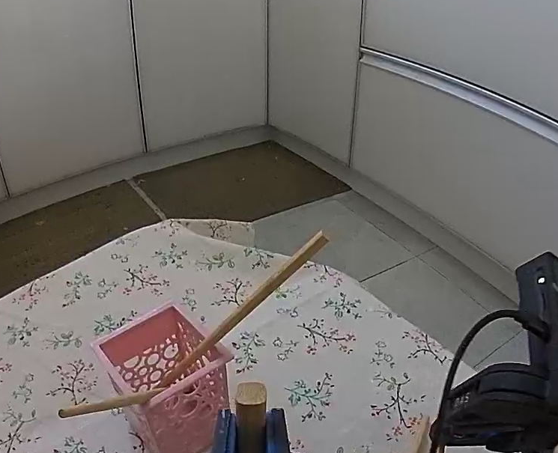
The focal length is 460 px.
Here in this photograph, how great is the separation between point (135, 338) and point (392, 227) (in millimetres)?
894

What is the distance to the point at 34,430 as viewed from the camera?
0.34 m

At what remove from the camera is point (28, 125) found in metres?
1.03

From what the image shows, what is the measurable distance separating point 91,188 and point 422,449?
115.2 centimetres

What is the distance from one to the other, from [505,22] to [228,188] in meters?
0.83

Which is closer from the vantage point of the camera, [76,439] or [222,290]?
[76,439]

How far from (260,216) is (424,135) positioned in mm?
446

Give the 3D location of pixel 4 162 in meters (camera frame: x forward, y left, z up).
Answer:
(1.034, 0.693, 0.194)

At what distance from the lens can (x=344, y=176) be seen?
1.29 meters

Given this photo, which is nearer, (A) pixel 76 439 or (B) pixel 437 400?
(A) pixel 76 439

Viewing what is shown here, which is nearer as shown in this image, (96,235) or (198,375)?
(198,375)

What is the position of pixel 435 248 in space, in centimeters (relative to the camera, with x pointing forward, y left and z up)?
(107.0, -37.6, -4.5)

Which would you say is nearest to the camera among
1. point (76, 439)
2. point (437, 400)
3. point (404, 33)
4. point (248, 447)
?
point (248, 447)

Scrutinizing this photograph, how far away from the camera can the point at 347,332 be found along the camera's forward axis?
466mm

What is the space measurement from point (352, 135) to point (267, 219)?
30.8cm

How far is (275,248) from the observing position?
104.0 cm

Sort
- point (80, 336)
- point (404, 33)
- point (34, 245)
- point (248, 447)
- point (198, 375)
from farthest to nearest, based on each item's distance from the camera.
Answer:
point (34, 245) > point (404, 33) > point (80, 336) > point (198, 375) > point (248, 447)

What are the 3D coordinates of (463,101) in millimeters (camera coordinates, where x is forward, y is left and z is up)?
(845, -361, 259)

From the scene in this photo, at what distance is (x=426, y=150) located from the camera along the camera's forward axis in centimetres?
97.3

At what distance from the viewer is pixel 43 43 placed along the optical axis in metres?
0.96

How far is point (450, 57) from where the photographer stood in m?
0.83

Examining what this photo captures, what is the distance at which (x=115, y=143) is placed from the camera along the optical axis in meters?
1.21

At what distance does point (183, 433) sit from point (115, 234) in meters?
0.84
